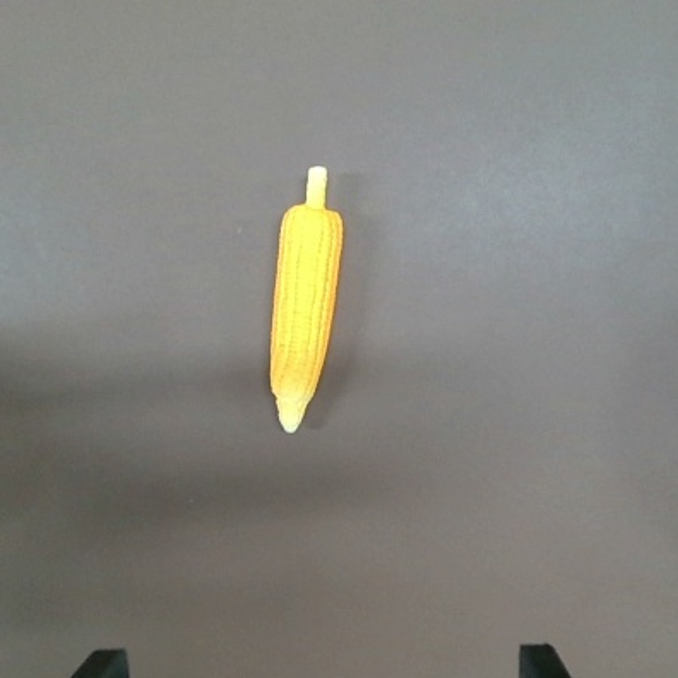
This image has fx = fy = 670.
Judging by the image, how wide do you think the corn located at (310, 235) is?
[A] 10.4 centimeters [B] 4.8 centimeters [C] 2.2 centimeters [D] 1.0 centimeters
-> [B] 4.8 centimeters
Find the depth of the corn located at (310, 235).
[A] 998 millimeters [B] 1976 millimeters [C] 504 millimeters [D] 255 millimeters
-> [C] 504 millimeters
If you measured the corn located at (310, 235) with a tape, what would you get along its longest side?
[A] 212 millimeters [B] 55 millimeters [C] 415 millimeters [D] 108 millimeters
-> [A] 212 millimeters
